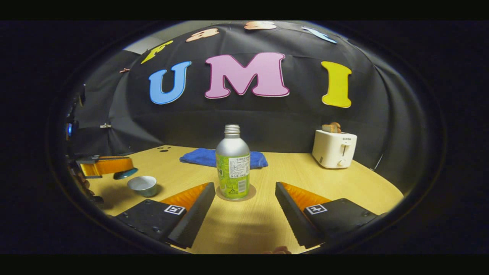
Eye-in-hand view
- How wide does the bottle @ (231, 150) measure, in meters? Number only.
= 0.059
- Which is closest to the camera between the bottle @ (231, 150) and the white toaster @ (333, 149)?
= bottle
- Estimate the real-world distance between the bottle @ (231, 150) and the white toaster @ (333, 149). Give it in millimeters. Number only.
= 338
